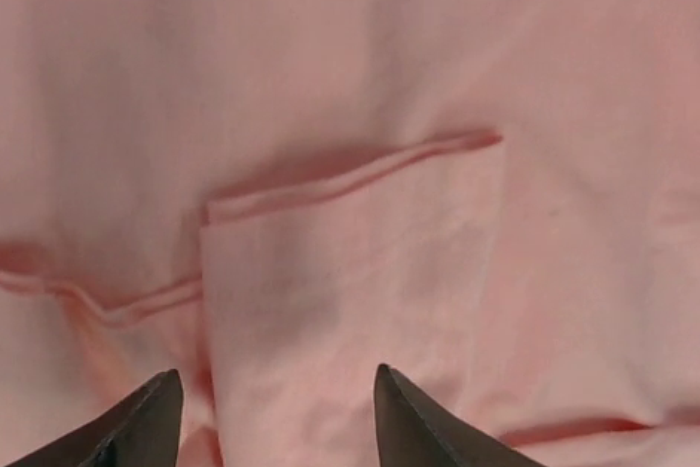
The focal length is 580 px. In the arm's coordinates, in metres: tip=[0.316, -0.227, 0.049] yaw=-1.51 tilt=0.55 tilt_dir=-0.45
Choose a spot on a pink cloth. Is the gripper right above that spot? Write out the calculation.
Pink cloth: at (265, 176)
Where the gripper would land: (241, 327)
Error right in the picture ≈ 0.007 m
Error up in the picture ≈ 0.048 m
Picture right, in the arm's axes = (cos(yaw), sin(yaw)) = (cos(-1.51), sin(-1.51)) = (0.061, -0.998)
Picture up, in the arm's axes = (-sin(yaw), cos(yaw)) = (0.998, 0.061)
Move = error right × picture right + error up × picture up = 0.007 × (0.061, -0.998) + 0.048 × (0.998, 0.061) = (0.048, -0.004) m
Target = tip + move = (0.316, -0.227) + (0.048, -0.004) = (0.364, -0.231) m
Distance to move = √(0.048² + (-0.004)²) = 0.048 m
Lined up (within 0.02 m)? 0.048 ≥ 0.02, so no
